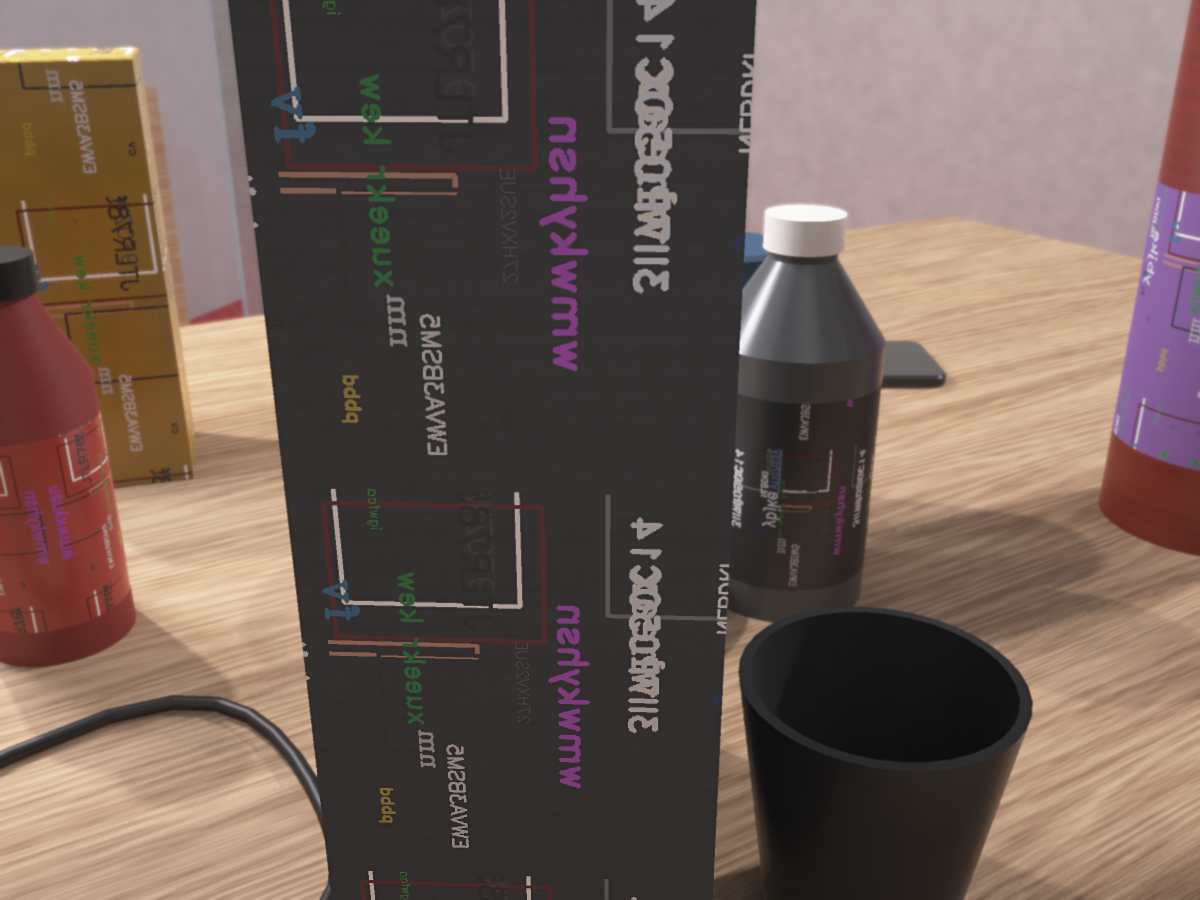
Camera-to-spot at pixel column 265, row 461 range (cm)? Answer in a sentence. The image puts the spot at pixel column 265, row 461 at a depth of 61.0 cm.
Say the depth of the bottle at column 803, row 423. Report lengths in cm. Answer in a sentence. In camera coordinates, the bottle at column 803, row 423 has a depth of 42.7 cm.
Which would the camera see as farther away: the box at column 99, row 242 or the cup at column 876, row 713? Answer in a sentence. Of the box at column 99, row 242 and the cup at column 876, row 713, the one with the larger depth is the box.
